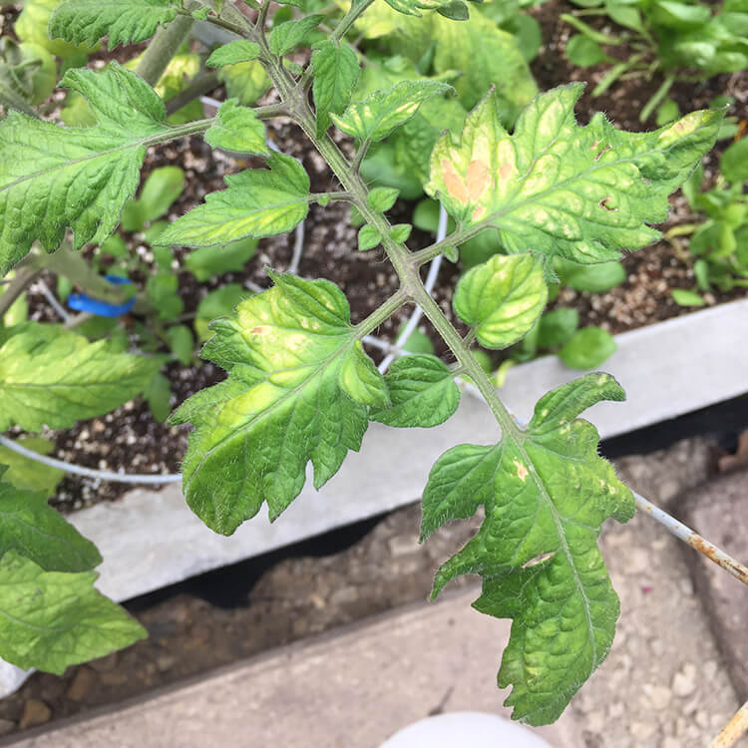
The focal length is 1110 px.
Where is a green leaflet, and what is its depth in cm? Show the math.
Location: (538, 542)
Opposite edges: (541, 398), (544, 721)
Size in the image = √((544 − 541)² + (721 − 398)²) = 323 px
True size ≈ 8.0 cm
Distance = focal length × true size / size in the image = 1110 × 8.0 / 323 = 27.5 cm
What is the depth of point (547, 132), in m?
0.287
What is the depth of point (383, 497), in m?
0.520
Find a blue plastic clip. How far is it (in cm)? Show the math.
Location: (102, 305)
Opposite edges: (69, 306), (134, 296)
Size in the image = √((134 − 69)² + (306 − 296)²) = 66 px
True size ≈ 2.6 cm
Distance = focal length × true size / size in the image = 1110 × 2.6 / 66 = 43.7 cm
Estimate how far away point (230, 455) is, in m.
0.270
